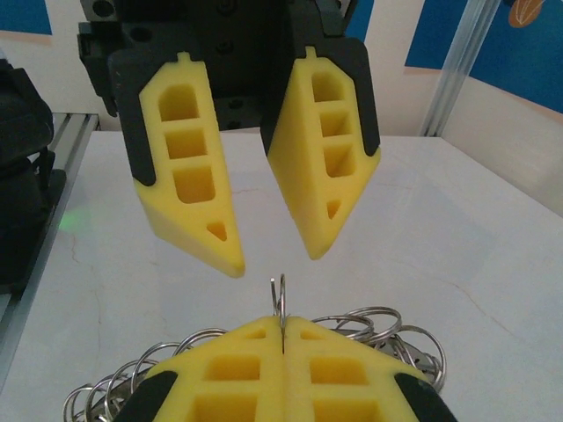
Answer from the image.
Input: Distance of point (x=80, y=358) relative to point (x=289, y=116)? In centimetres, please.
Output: 24.5 centimetres
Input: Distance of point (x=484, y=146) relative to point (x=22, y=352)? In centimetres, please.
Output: 79.1 centimetres
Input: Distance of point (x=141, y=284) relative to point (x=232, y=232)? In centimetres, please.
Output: 25.2 centimetres
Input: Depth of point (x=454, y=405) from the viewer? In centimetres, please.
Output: 26.3 centimetres
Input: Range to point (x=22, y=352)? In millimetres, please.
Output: 250 millimetres
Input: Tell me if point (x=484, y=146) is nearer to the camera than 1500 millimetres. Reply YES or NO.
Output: YES
